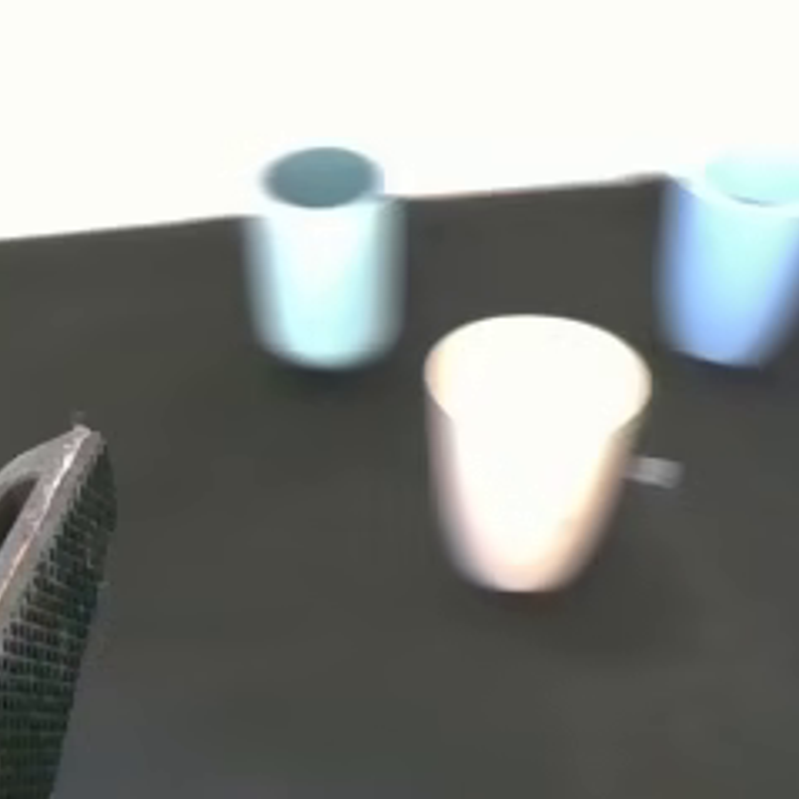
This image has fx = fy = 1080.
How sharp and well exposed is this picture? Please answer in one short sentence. The picture is blurry, and its brightest areas are overexposed.
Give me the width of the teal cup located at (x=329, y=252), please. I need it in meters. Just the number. 0.078
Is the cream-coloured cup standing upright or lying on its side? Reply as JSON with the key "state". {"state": "upright"}
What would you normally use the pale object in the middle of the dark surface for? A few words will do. Holding drinks
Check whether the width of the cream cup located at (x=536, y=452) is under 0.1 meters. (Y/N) Y
